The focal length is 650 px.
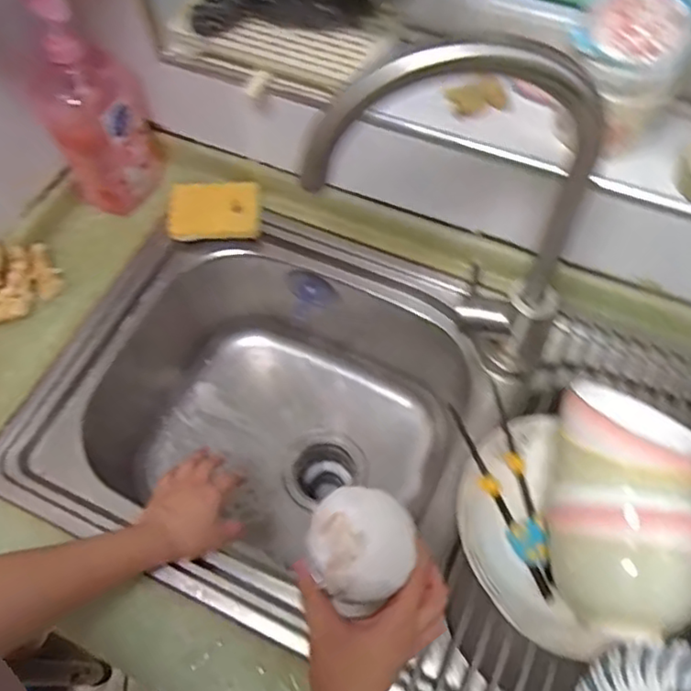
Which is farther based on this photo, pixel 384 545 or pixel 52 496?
pixel 52 496

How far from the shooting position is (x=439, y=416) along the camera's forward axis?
0.847m

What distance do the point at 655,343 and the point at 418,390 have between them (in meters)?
0.311

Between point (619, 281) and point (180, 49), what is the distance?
0.527 m

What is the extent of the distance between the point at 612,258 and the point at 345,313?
0.342m

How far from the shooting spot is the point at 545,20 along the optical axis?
66.0cm

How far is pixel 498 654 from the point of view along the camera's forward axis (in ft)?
1.851

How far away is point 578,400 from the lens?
533mm

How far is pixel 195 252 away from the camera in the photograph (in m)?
0.815

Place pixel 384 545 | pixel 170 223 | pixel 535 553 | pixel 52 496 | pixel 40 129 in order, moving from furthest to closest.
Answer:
1. pixel 170 223
2. pixel 40 129
3. pixel 52 496
4. pixel 535 553
5. pixel 384 545

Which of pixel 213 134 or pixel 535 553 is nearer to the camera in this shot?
pixel 535 553

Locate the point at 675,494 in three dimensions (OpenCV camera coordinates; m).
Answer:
(0.244, 0.110, 0.487)

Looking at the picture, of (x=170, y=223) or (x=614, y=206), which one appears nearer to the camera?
(x=614, y=206)

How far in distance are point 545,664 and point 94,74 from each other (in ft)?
2.404

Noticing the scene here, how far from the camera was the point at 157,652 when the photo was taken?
581 mm

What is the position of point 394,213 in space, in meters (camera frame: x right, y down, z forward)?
(0.058, -0.155, 0.764)

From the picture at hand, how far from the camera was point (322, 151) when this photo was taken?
1.473 ft

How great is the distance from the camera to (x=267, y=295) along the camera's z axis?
2.808 feet

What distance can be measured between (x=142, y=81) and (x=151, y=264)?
0.700 feet

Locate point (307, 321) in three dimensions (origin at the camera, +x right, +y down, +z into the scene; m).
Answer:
(-0.052, -0.033, 0.880)

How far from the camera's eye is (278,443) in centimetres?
90.0

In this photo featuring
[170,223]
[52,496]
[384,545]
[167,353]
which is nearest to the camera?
[384,545]

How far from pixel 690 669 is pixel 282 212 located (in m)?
0.621
